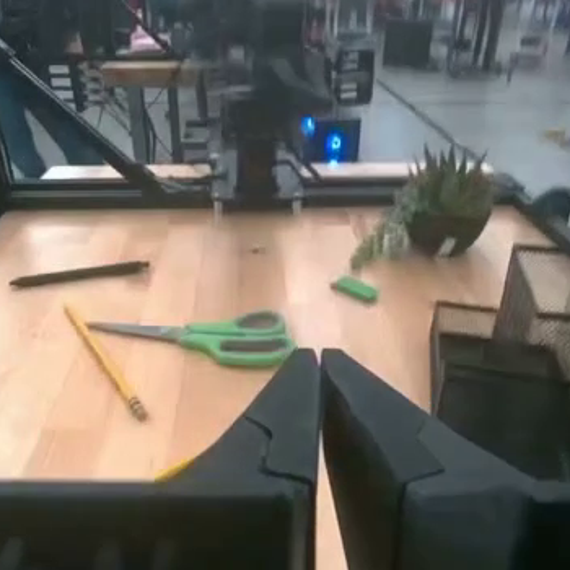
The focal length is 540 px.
I need the distance from the fingertips to the scissors.
[A] 223 mm
[B] 354 mm
[C] 564 mm
-> B
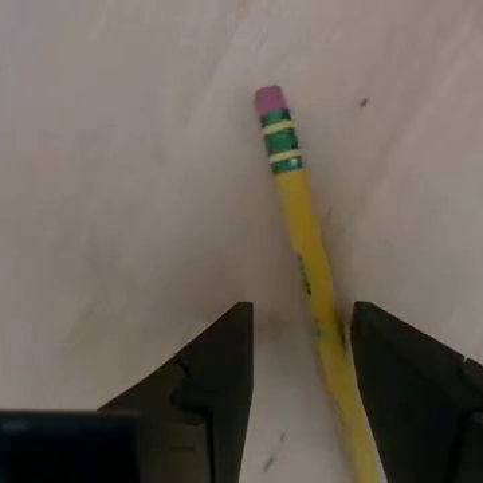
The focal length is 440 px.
I need the distance from the fingertips to the yellow pencil.
[A] 97 mm
[B] 48 mm
[C] 196 mm
[D] 395 mm
-> B
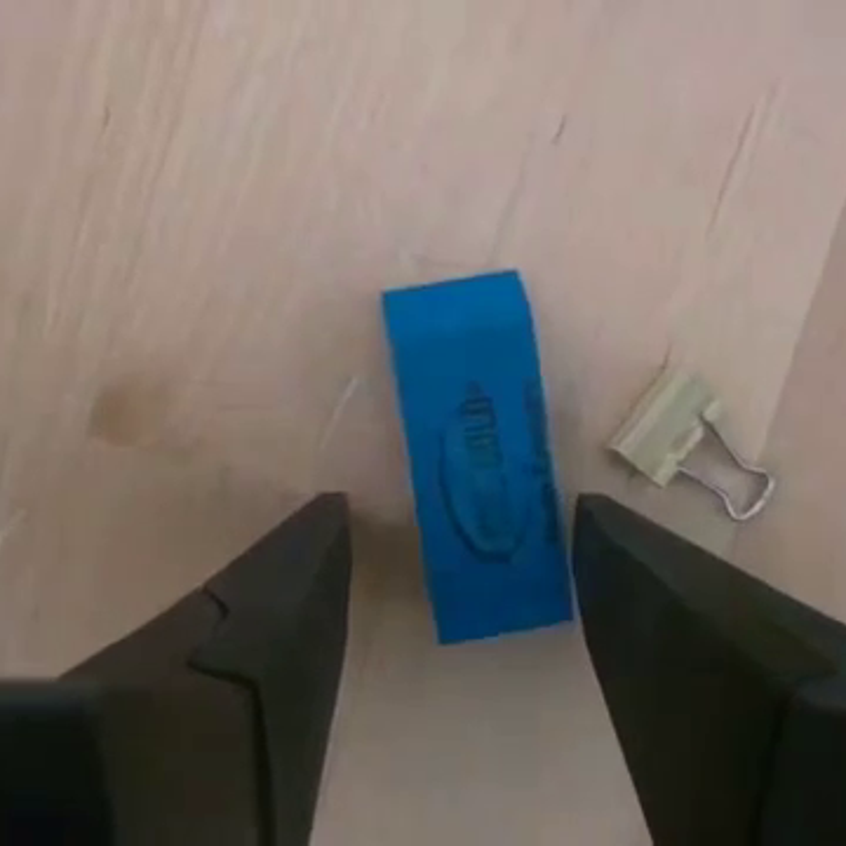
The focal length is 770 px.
I need the distance from the fingertips to the small blue block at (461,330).
[A] 17 mm
[B] 9 mm
[C] 32 mm
-> C
